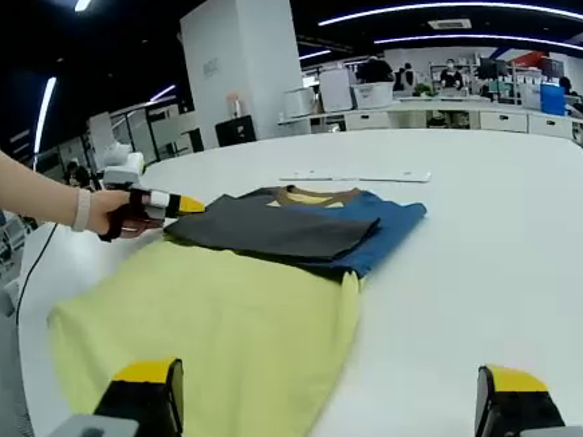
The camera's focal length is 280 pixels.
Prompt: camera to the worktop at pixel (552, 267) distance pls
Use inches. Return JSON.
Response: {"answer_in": 6.5}

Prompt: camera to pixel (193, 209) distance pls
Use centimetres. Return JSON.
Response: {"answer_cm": 44.8}

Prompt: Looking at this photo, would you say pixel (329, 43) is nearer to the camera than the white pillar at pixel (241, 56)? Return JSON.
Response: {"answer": false}

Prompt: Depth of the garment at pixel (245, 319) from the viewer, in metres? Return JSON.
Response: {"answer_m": 0.208}

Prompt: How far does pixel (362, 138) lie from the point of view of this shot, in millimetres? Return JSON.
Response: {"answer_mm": 877}

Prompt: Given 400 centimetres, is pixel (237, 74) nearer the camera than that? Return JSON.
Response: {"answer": true}

